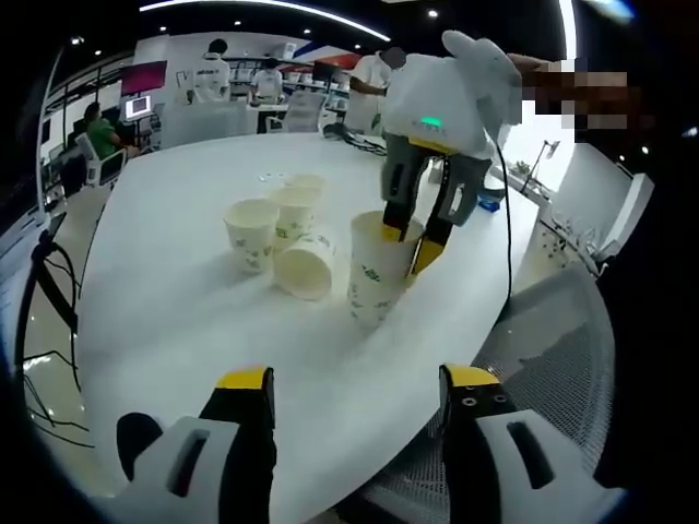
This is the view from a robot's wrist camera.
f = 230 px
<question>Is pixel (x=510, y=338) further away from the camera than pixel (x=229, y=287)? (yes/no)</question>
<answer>yes</answer>
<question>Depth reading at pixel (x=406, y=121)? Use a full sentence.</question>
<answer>Pixel (x=406, y=121) appears at a camera distance of 10.7 cm.</answer>
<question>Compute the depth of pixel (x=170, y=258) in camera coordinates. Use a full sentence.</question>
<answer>The z-distance from the camera to pixel (x=170, y=258) is 27.7 cm.</answer>
